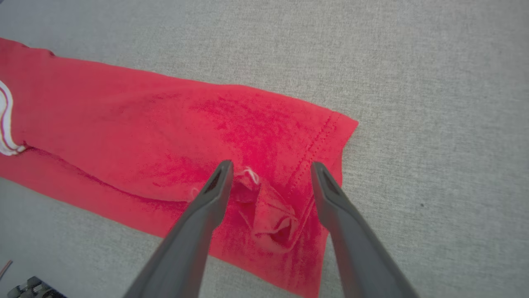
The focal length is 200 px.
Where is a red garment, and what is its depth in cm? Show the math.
Pixel: (129, 133)
Opposite edges: (143, 231), (180, 78)
Size in pixels = √((180 - 143)² + (231 - 78)²) = 157 px
Physical size ≈ 12.6 cm
Depth = focal length × physical size / size in pixels = 200 × 12.6 / 157 = 16.1 cm
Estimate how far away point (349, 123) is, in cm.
13.3
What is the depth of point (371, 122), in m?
0.139
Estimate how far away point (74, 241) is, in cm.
17.3
